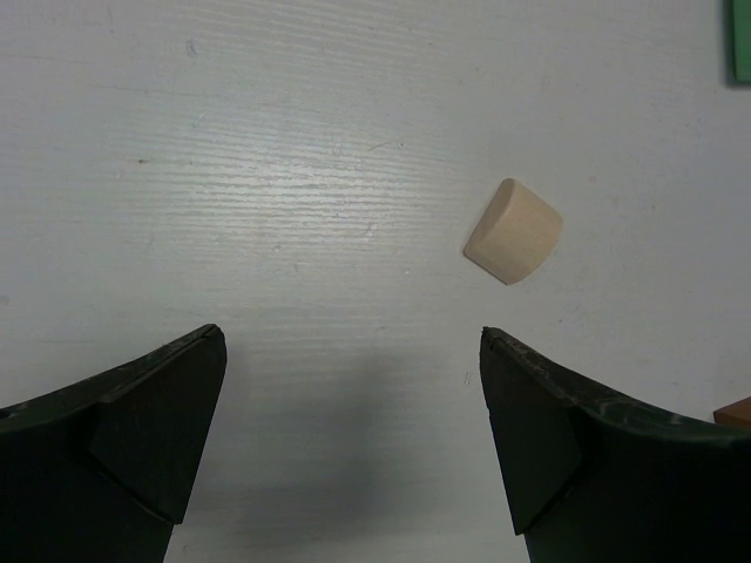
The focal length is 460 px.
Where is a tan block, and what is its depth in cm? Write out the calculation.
Pixel: (513, 231)
Edges: (488, 271), (539, 198)
Apparent span = √((539 - 488)² + (271 - 198)²) = 89 px
Real span ≈ 4.0 cm
Distance from the camera = focal length × real span / apparent span = 460 × 4.0 / 89 = 20.7 cm
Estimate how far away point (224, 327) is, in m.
0.19
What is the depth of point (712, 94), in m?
0.25
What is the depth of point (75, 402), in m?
0.08
